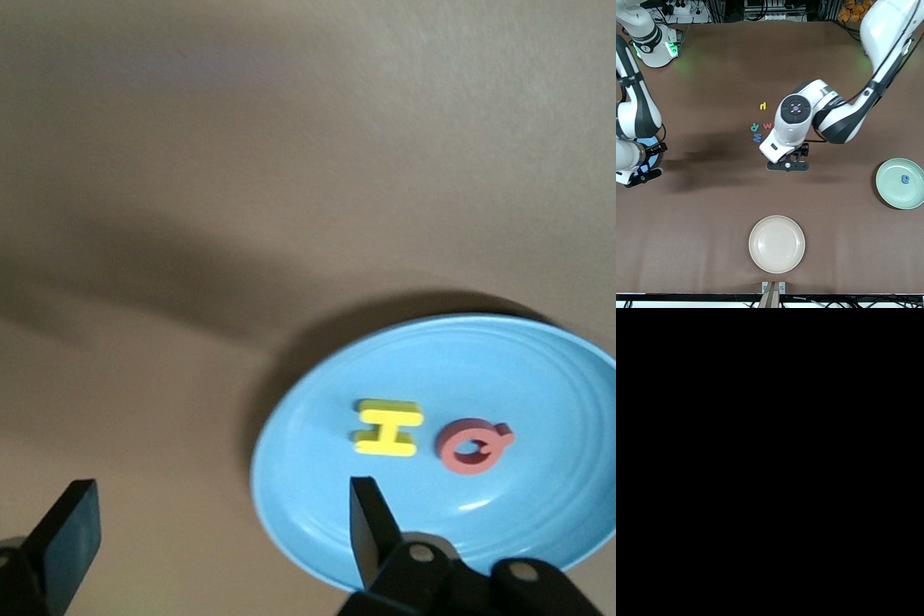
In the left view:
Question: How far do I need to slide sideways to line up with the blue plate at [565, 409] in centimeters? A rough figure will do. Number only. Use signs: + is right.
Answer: 17

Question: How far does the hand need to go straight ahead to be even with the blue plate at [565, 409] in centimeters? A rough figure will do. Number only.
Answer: 9

